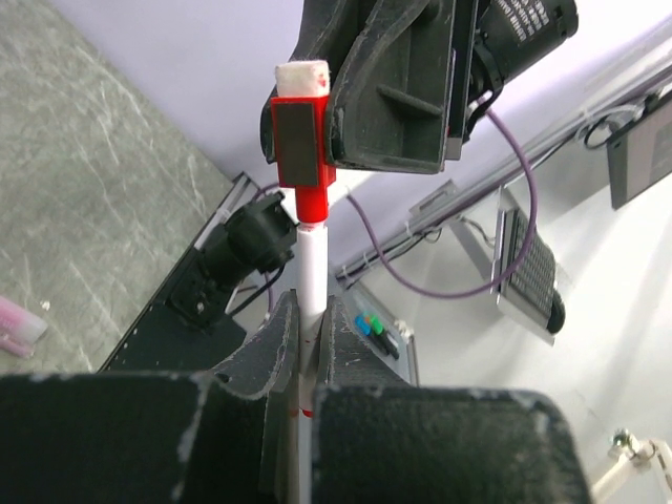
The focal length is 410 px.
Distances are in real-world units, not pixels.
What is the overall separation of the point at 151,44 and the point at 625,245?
41.77 inches

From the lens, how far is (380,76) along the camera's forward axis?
0.123 meters

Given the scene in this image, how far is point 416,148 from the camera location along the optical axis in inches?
6.13

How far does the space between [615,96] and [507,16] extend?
58.2 centimetres

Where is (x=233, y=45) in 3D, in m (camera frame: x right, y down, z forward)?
(-0.168, -0.348, 0.680)

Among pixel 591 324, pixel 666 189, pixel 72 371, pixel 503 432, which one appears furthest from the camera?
pixel 591 324

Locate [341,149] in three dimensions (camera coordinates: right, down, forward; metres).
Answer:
(0.002, -0.025, 0.099)

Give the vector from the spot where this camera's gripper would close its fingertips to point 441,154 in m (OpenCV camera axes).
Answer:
(0.047, -0.056, 0.007)

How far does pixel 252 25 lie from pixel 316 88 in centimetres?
66.8

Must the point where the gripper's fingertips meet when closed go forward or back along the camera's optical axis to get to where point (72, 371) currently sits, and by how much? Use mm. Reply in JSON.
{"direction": "forward", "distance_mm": 211}

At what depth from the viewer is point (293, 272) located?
2.437ft

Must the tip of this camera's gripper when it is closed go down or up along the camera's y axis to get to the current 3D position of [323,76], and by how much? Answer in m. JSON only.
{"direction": "up", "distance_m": 0.060}

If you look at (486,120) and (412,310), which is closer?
(486,120)

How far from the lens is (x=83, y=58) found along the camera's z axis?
0.612m

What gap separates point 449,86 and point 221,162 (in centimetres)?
69.1

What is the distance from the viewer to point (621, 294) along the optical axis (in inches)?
39.71

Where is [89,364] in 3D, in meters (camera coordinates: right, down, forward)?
(-0.226, 0.102, 0.375)

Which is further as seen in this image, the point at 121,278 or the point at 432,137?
the point at 121,278

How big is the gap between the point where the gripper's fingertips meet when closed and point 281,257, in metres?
0.355

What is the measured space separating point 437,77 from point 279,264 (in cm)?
37.4

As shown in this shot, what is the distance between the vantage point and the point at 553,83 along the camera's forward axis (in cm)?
70.7

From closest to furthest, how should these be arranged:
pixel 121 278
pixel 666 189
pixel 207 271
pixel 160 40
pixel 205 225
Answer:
pixel 121 278 < pixel 207 271 < pixel 205 225 < pixel 160 40 < pixel 666 189

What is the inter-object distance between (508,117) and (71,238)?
70.9 cm

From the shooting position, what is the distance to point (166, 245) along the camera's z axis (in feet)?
1.759

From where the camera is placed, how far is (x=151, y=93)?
28.69 inches

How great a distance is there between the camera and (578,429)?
1.286m

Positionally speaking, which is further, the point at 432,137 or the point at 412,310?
the point at 412,310
